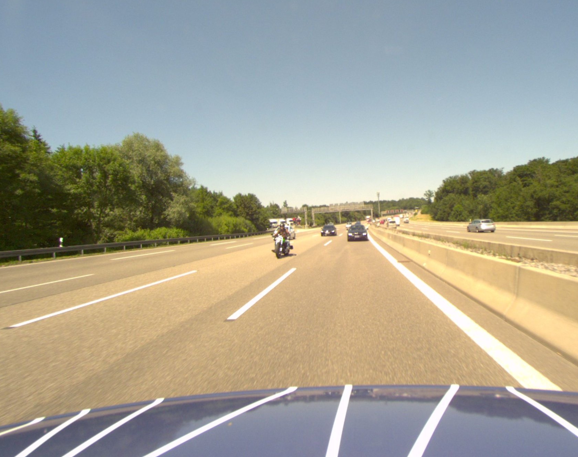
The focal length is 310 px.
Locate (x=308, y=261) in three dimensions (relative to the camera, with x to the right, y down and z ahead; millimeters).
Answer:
(1029, 1476, 14231)

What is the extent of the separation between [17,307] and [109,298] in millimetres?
1701

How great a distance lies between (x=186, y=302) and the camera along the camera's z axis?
7657mm

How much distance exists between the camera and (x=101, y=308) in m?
7.69

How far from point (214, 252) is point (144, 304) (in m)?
13.9

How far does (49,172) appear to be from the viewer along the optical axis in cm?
2744

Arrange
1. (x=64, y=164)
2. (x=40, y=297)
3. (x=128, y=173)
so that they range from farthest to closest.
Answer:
(x=128, y=173)
(x=64, y=164)
(x=40, y=297)

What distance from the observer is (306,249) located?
20314 mm

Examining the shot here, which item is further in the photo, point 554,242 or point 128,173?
point 128,173

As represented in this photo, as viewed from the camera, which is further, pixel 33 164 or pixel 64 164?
pixel 64 164

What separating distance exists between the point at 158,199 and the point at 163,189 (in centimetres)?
182

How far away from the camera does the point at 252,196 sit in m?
82.1

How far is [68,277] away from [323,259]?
9.79m

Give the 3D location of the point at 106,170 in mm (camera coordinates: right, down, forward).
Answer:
(-15501, -5157, 31559)

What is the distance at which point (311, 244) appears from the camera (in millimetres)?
25266

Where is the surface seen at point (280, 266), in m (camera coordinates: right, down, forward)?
(-0.20, 1.53, 13.04)

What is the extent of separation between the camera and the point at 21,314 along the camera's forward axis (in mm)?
7736

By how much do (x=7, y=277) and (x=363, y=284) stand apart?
14462 millimetres

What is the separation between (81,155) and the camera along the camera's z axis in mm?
32042

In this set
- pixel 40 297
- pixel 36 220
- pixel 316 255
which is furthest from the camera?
pixel 36 220

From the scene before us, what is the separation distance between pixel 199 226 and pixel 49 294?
4258 cm

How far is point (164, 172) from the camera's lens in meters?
48.9
